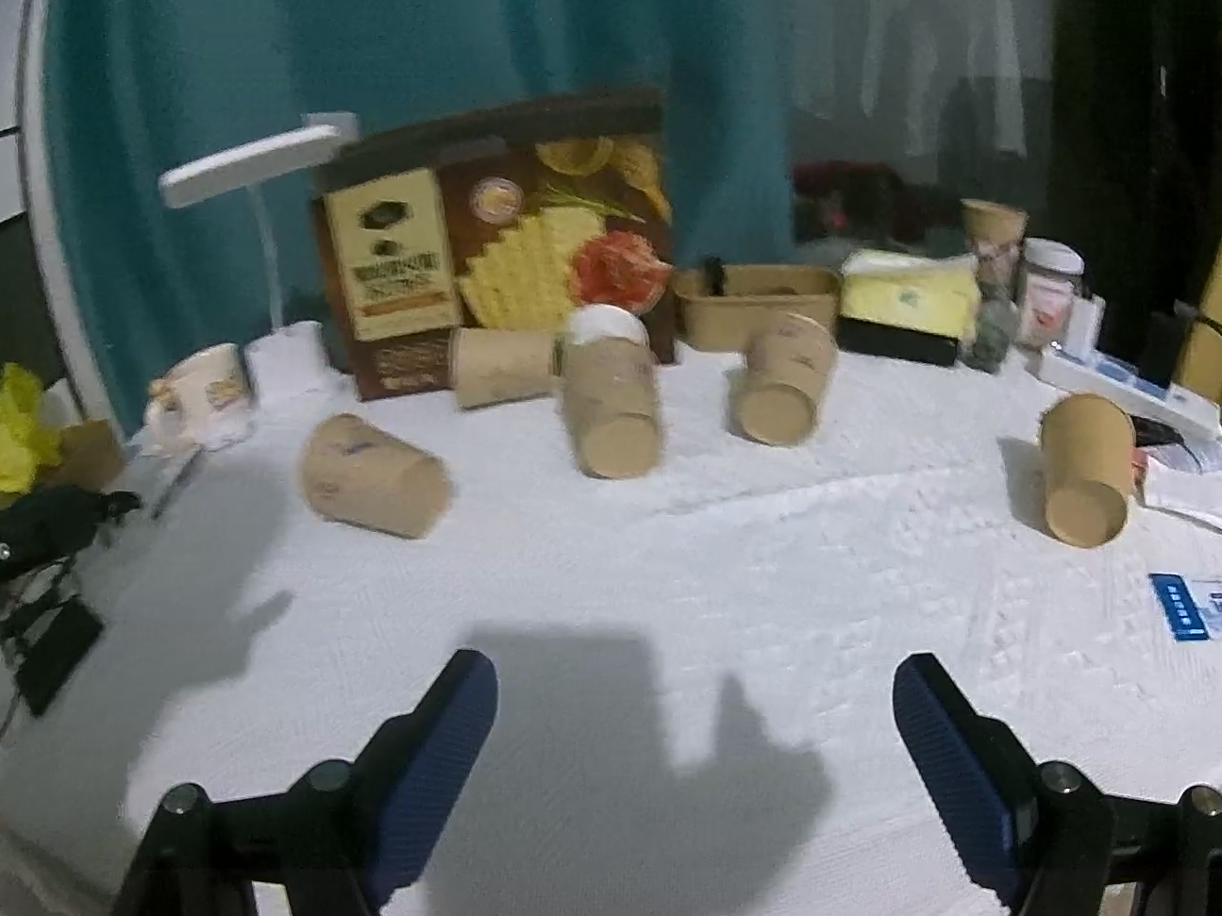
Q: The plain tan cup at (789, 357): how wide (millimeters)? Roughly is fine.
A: 56mm
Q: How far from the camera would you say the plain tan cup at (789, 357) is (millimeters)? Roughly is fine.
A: 386mm
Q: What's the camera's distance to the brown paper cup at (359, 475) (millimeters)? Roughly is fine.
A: 310mm
